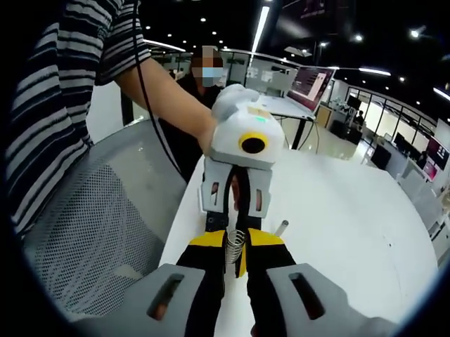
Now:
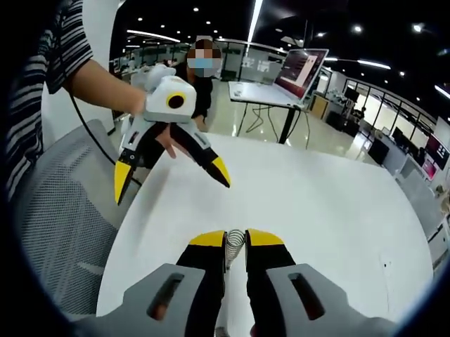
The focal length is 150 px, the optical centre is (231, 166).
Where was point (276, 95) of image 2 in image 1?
[289, 107]
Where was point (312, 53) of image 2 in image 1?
[322, 70]
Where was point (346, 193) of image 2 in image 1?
[353, 190]
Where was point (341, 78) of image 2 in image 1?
[343, 87]
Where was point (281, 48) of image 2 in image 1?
[285, 58]
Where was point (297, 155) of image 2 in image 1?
[311, 160]
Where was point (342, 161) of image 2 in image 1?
[350, 165]
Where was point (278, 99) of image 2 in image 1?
[291, 111]
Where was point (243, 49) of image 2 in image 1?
[247, 59]
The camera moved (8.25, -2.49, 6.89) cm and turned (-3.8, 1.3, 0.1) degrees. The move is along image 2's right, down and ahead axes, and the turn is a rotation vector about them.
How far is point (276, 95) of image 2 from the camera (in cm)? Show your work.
Same point in image 1: (289, 107)
Lens distortion: too large to triangulate
Depth by eye ~ 52.0 cm
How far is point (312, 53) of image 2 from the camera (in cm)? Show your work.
Same point in image 1: (322, 70)
Lens distortion: too large to triangulate
Depth by eye ~ 38.3 cm
